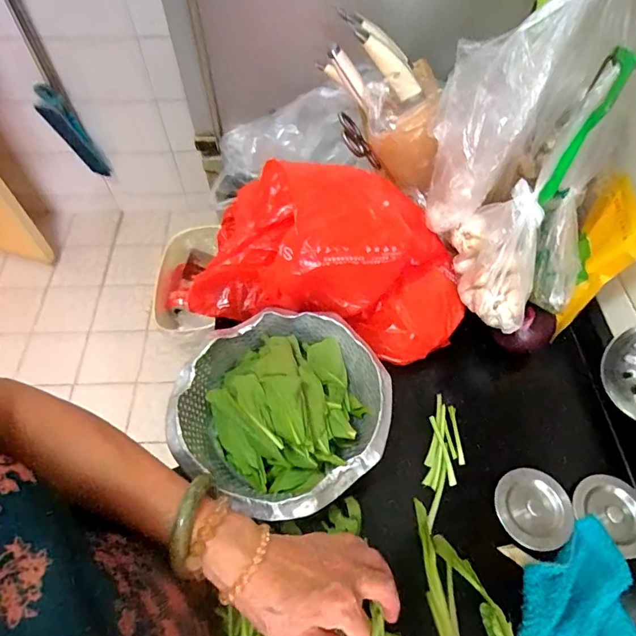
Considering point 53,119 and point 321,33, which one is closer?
point 321,33

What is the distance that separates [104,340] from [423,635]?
1.482 metres

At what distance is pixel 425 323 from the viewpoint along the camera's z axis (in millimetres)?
576

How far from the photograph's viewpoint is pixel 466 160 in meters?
0.504

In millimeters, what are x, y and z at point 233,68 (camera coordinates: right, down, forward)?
(-148, -434, 775)

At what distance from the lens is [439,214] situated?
551 millimetres

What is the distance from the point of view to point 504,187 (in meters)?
0.551

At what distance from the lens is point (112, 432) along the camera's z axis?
37.4 centimetres

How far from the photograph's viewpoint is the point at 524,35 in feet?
1.356

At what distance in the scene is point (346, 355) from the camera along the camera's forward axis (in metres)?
0.572

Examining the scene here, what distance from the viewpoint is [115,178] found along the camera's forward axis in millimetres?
1908

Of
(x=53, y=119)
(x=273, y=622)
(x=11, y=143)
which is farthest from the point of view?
(x=11, y=143)

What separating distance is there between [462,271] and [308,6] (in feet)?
1.544

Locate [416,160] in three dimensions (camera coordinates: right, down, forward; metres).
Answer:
(0.141, -0.225, 0.637)

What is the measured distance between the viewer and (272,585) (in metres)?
0.336

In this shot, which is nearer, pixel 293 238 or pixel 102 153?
pixel 293 238

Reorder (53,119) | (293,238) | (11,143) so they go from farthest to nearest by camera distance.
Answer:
1. (11,143)
2. (53,119)
3. (293,238)

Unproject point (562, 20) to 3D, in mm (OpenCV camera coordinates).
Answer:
(221, -269, 402)

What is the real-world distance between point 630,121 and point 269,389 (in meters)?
0.504

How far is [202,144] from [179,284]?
285 mm

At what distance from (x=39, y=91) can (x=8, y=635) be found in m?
1.836

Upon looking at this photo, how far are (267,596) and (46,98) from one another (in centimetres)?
187.4

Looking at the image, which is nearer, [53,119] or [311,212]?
[311,212]
